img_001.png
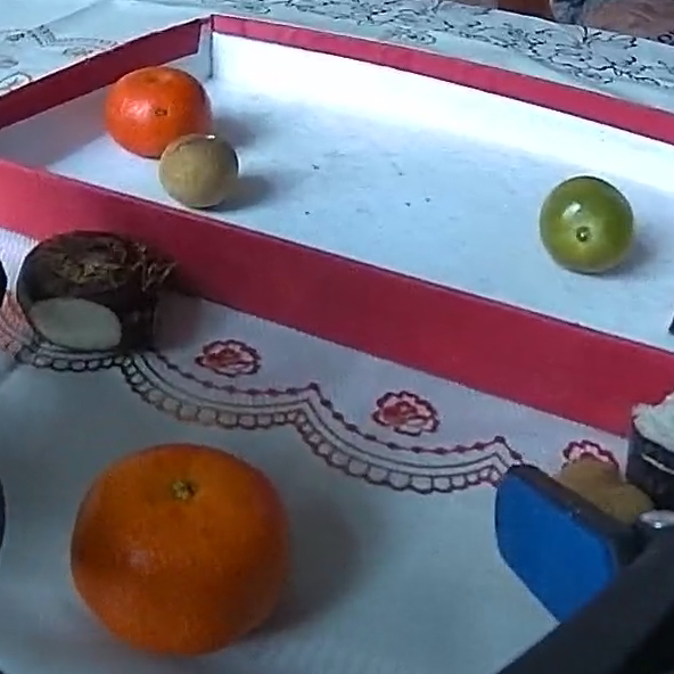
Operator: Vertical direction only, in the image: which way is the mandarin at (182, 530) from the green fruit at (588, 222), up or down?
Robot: down
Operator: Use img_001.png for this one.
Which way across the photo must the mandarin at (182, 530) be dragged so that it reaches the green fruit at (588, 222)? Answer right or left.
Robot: right
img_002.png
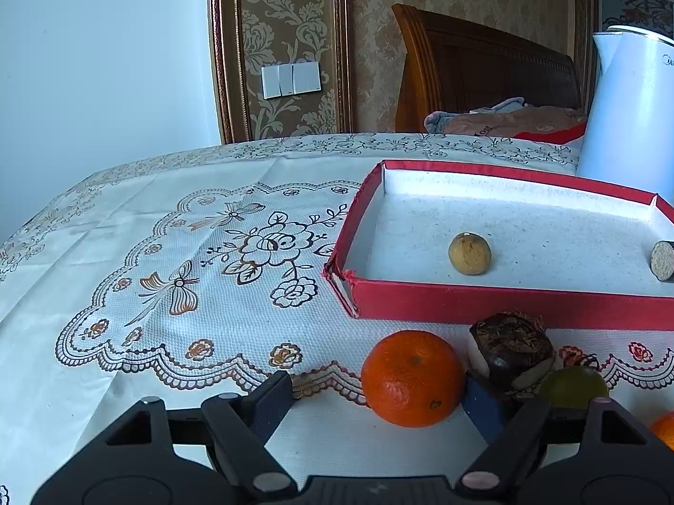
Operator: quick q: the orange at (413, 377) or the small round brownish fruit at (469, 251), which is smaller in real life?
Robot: the small round brownish fruit
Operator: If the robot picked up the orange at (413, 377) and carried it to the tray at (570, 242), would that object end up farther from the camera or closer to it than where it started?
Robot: farther
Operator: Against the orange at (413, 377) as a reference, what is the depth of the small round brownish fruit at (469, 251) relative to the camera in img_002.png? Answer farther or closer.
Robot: farther
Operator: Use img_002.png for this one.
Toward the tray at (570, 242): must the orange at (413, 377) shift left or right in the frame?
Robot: right
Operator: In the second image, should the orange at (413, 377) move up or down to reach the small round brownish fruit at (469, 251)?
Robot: up
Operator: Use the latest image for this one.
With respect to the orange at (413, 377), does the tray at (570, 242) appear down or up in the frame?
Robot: up
